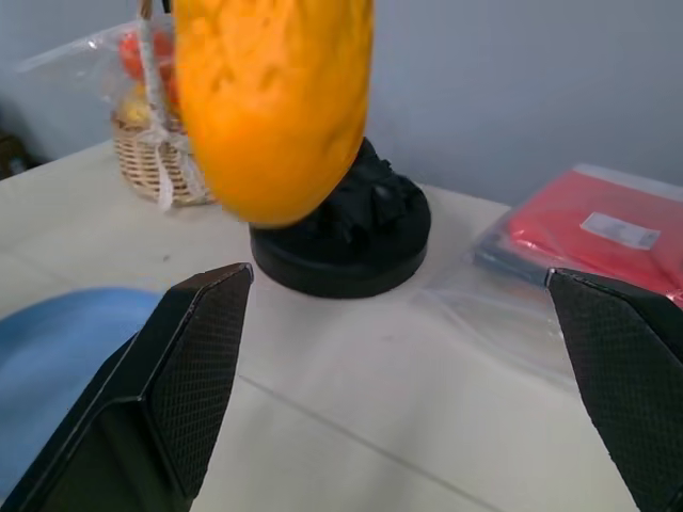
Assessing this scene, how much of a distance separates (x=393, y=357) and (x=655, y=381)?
29.0cm

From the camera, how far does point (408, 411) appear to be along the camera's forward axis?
1.008ft

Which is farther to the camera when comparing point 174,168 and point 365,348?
point 174,168

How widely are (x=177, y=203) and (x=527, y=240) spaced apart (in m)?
0.409

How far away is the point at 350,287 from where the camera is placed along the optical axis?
1.329 feet

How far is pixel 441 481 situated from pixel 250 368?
16.4 centimetres

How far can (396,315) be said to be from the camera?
1.274 ft

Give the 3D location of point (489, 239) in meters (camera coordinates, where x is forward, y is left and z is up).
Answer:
(0.406, -0.147, 0.015)

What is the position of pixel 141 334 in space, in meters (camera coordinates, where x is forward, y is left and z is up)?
(0.067, 0.031, -0.013)

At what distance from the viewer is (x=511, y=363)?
0.337m

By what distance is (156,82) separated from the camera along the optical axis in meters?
0.467

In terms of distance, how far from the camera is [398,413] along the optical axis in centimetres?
30.6

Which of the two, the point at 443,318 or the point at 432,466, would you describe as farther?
the point at 443,318

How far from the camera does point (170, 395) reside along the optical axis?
62 millimetres

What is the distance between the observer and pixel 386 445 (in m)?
0.286

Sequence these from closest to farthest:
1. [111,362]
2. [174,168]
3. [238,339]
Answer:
[111,362] → [238,339] → [174,168]

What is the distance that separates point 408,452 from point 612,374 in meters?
0.232

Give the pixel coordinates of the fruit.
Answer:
(272, 106)
